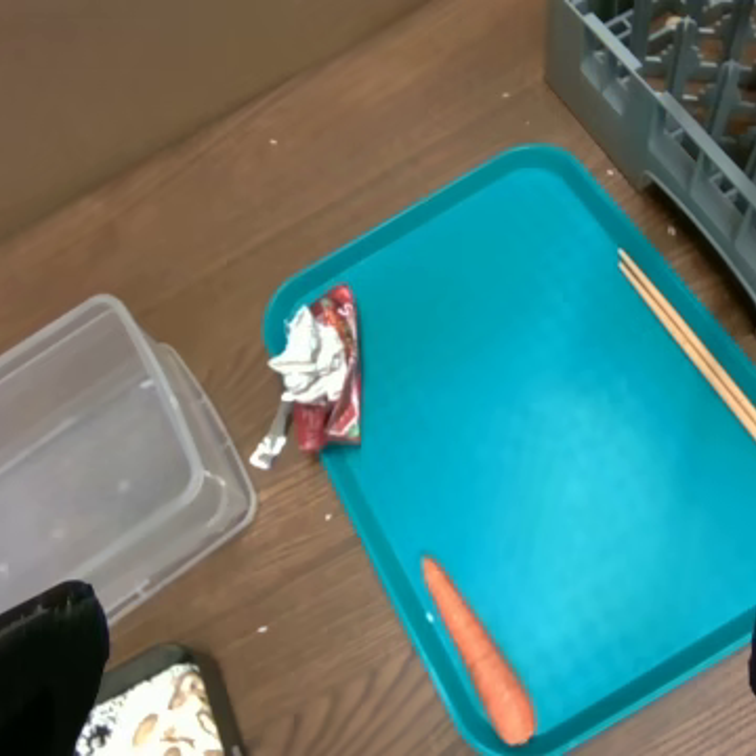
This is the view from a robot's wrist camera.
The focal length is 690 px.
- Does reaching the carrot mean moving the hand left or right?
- Right
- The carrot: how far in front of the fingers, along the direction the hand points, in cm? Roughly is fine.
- 23cm
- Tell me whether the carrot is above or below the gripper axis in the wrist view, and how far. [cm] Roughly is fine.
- Down by 29cm
